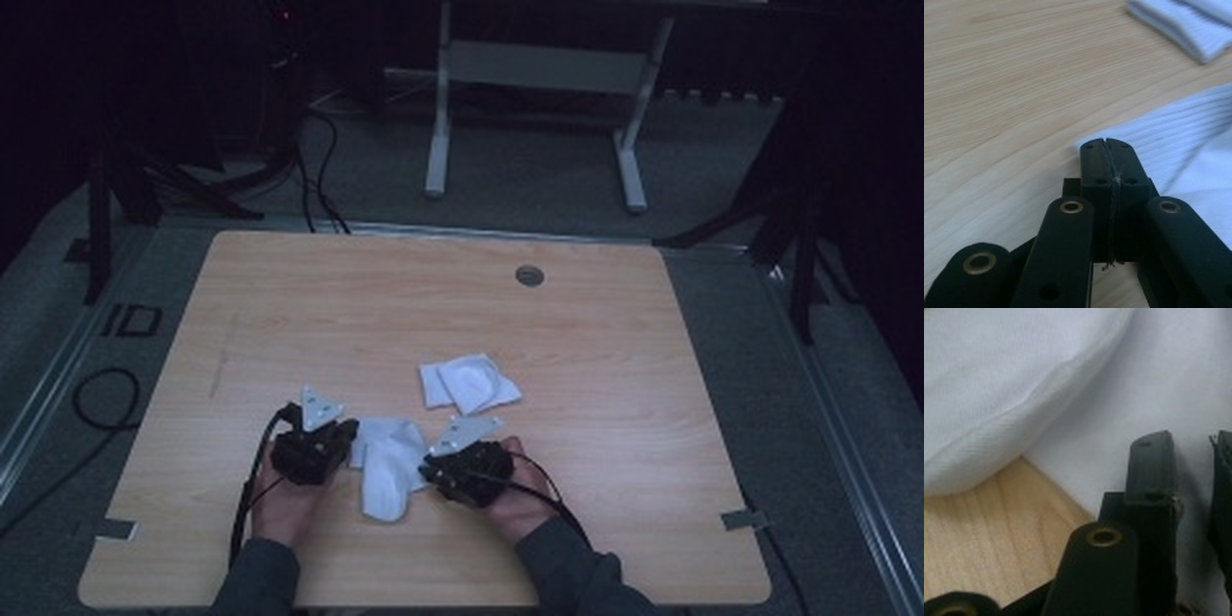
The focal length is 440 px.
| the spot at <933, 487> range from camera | 0.113 metres |
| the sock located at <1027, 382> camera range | 0.096 metres |
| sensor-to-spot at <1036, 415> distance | 0.094 metres |
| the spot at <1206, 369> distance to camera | 0.098 metres |
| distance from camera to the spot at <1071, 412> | 0.106 metres |
